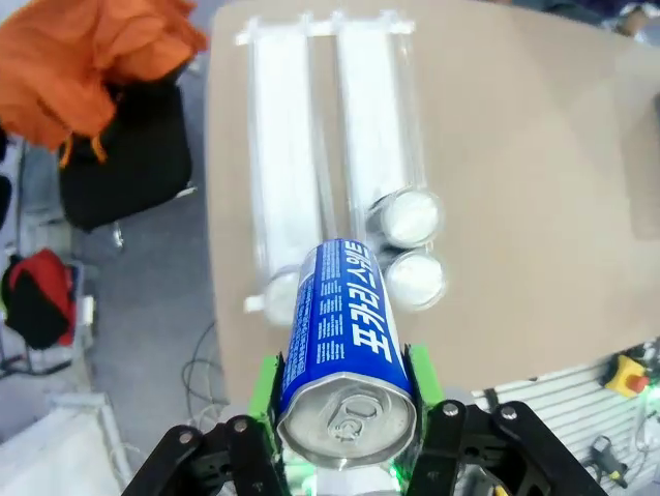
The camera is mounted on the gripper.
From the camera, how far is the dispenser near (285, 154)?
approx. 47.0 cm
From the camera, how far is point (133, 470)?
approx. 135.9 cm
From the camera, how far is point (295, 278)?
approx. 33.1 cm
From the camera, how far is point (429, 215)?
approx. 33.2 cm
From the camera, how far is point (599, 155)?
approx. 49.4 cm
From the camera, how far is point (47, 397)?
approx. 135.2 cm
